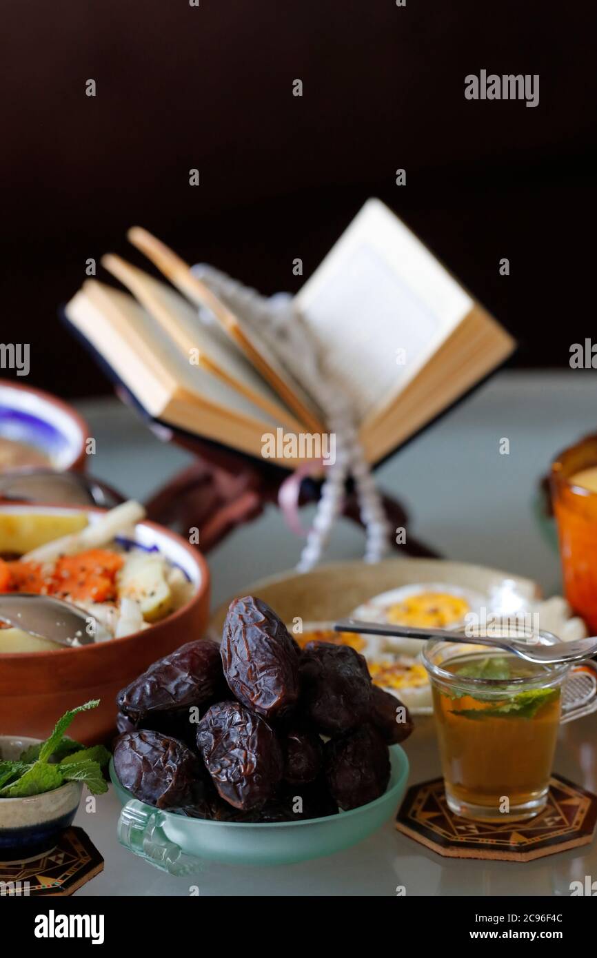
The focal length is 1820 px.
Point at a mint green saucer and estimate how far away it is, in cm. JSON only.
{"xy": [248, 837], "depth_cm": 64.3}
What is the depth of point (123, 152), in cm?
134.7
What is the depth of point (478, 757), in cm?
68.5
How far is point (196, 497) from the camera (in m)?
1.016
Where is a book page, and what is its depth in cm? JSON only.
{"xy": [380, 309], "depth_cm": 99.2}
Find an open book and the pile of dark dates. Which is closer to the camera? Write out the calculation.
Open book: at (345, 318), depth ≈ 101.3 cm
Pile of dark dates: at (258, 725), depth ≈ 64.3 cm
Compare the depths: 64.3 < 101.3
Closer: pile of dark dates
